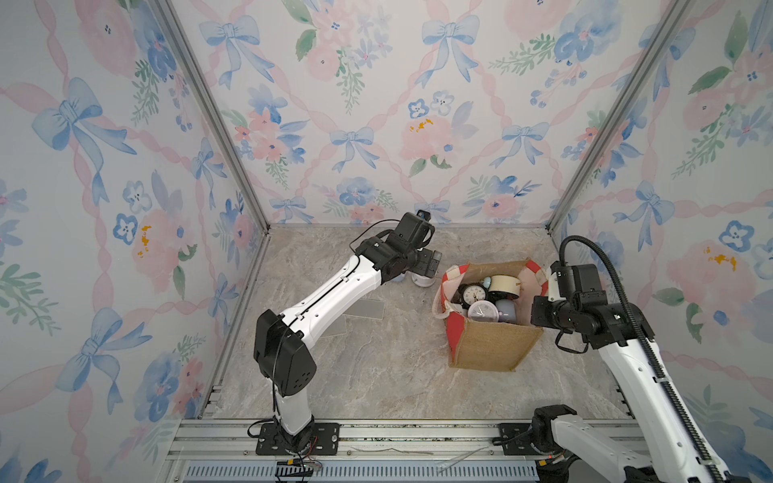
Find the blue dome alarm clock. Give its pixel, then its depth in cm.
(508, 308), 86.2 cm
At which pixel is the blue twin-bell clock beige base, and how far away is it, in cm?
(501, 283), 85.8 cm
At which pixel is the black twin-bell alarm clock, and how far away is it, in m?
(468, 294), 0.925 m
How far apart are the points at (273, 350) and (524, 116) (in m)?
0.955
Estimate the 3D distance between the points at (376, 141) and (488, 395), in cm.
84.3
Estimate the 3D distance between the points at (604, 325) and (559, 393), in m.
0.473
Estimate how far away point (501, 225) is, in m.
1.278
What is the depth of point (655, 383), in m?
0.422
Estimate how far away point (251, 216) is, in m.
1.183
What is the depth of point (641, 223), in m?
0.828
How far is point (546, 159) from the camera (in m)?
1.046
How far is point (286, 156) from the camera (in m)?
1.031
